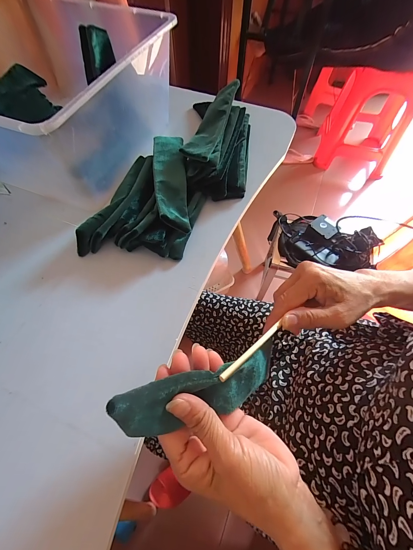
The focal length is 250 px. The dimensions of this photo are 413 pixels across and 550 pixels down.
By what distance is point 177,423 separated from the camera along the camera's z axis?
18.9 cm

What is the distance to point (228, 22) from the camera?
1317 millimetres

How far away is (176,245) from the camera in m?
0.329

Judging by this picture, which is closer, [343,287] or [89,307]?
[343,287]

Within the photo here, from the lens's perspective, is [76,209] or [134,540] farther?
[134,540]

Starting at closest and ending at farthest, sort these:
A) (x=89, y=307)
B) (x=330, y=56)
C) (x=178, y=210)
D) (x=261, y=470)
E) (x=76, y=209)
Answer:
(x=261, y=470)
(x=89, y=307)
(x=178, y=210)
(x=76, y=209)
(x=330, y=56)

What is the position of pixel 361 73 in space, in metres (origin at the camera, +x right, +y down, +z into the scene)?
(0.683, -0.884, 1.083)

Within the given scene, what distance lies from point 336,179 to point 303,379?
1.336 m

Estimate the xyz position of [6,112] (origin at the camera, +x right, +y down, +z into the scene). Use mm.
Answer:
(-304, -247, 375)

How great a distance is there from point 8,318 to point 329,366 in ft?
1.317

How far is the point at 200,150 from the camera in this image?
0.337 m

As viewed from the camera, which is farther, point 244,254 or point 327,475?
point 244,254

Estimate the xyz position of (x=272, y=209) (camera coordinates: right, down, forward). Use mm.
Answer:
(396, -393, 1487)

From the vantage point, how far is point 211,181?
0.352 metres

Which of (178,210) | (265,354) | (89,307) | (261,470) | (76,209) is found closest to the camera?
(261,470)

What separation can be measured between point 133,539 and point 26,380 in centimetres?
73.1

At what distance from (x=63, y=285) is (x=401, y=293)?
0.398m

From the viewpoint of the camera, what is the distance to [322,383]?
321 mm

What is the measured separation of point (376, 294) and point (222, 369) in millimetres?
194

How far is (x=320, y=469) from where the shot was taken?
0.277 meters

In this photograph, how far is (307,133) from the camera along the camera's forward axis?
1527 millimetres

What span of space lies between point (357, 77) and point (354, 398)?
1420 mm

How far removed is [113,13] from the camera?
0.384 meters
